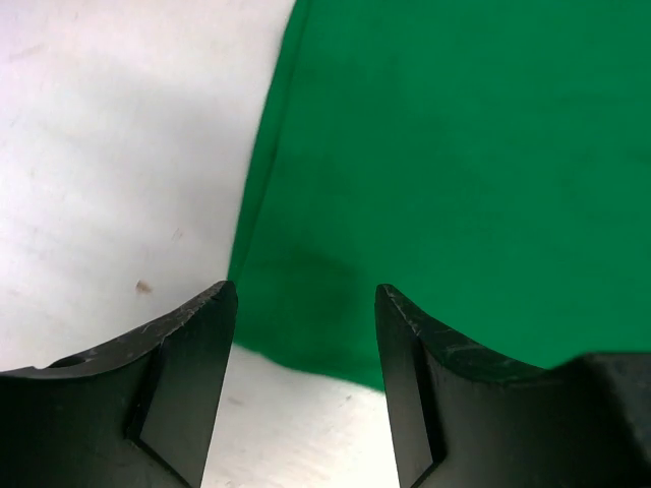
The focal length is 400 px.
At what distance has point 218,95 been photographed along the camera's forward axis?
0.167m

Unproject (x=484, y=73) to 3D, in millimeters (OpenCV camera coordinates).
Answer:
(70, -73, 167)

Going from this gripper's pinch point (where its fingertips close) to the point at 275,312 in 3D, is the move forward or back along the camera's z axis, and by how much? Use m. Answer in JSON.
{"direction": "forward", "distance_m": 0.031}

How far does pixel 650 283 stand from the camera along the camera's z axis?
181 millimetres

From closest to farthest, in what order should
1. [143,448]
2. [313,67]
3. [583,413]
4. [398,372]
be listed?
[583,413] → [143,448] → [398,372] → [313,67]

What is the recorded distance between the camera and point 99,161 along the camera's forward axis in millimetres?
170

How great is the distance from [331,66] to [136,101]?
3.27 inches

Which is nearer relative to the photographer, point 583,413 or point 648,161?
point 583,413

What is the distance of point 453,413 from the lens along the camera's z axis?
62 millimetres

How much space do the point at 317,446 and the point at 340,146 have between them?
140mm

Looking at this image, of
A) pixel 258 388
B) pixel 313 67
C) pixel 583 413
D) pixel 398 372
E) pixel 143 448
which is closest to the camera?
pixel 583 413

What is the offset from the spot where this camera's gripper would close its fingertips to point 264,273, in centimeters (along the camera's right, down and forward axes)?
(-1.8, -0.5, 2.9)

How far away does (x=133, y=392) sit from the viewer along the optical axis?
7.0 cm

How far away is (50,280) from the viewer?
0.178m

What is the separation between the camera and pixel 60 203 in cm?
17.3

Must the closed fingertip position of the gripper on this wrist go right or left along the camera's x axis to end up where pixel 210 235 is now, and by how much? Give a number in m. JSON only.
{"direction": "left", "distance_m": 0.042}

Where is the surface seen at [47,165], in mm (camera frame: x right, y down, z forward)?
(-117, -36, 171)

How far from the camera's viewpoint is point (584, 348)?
18.5 centimetres

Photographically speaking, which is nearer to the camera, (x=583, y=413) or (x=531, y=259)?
(x=583, y=413)

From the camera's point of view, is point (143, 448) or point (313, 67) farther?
point (313, 67)

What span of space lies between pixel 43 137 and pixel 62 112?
0.046 feet

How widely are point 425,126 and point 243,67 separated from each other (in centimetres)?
8.0

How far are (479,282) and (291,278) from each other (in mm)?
85

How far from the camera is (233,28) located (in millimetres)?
163

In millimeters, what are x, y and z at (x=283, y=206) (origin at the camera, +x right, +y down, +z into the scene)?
(-15, -18, 174)

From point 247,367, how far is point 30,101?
14.8cm

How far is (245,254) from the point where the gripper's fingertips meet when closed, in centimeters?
4.1
